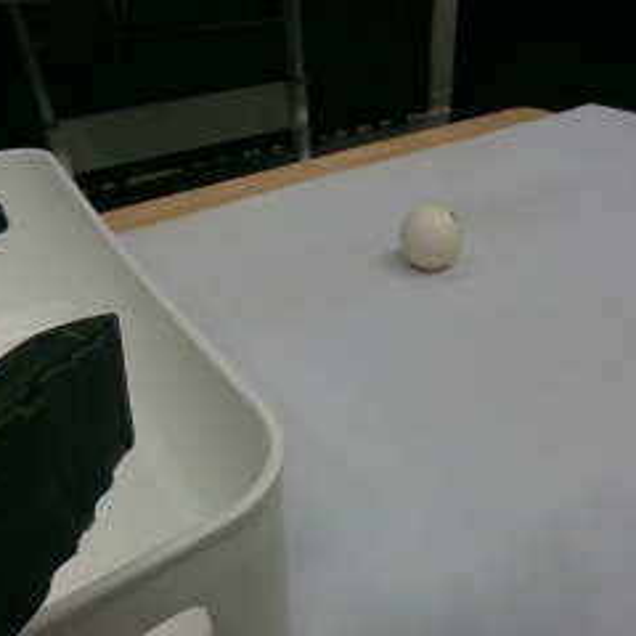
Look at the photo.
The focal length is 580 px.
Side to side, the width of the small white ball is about 4cm.
